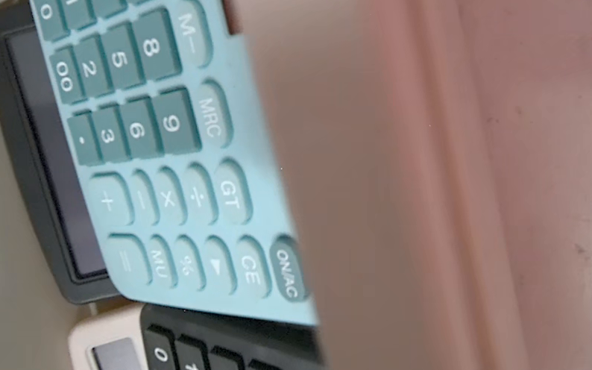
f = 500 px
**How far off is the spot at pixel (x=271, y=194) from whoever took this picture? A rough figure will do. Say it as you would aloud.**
One hundred forty-five millimetres.

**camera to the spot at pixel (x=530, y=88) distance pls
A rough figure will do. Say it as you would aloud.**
One hundred sixty-three millimetres.

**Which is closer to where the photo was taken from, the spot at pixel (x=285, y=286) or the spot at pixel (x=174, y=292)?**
The spot at pixel (x=285, y=286).

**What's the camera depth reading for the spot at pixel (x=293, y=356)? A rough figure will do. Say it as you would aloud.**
One hundred fifty-six millimetres.

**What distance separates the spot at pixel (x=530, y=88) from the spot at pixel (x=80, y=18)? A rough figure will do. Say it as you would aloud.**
One hundred fifty-three millimetres.

